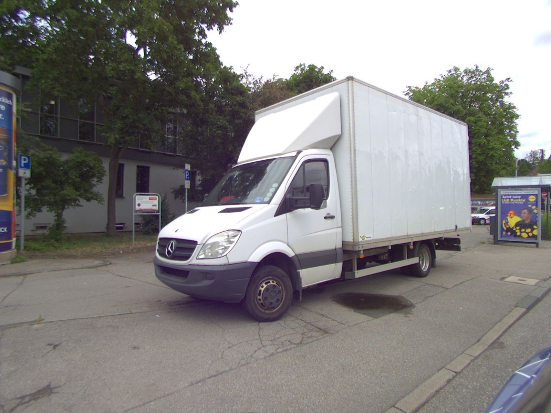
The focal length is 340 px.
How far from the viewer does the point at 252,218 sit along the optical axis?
13.8 feet

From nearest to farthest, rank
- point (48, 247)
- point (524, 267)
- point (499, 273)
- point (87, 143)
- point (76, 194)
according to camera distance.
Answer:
point (499, 273), point (524, 267), point (48, 247), point (76, 194), point (87, 143)

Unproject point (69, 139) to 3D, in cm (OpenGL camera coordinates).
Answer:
(-969, 301, -1540)

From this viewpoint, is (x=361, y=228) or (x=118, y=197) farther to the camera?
(x=118, y=197)

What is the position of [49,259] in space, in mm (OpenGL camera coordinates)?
(-5575, -1256, -8088)

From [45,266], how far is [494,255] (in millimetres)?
11971

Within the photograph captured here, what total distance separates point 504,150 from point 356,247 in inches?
1731

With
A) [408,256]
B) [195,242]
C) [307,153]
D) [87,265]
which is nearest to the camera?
[195,242]

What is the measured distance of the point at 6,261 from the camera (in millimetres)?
7297

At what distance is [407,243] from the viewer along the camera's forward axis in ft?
21.8

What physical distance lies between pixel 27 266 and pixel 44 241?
569 centimetres

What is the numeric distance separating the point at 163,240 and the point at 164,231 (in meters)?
0.13

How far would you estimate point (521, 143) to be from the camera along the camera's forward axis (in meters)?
41.7

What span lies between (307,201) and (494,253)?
916 cm

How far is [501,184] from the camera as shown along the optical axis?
14573 mm

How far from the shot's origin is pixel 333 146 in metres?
5.58

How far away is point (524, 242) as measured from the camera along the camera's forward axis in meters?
15.1

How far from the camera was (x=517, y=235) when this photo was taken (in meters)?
14.2

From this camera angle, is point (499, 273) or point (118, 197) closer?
point (499, 273)

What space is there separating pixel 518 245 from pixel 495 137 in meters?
28.1

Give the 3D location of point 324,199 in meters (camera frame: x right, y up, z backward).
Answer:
(0.62, 0.08, -4.42)

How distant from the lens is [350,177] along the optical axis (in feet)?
17.7

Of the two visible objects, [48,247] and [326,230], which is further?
[48,247]
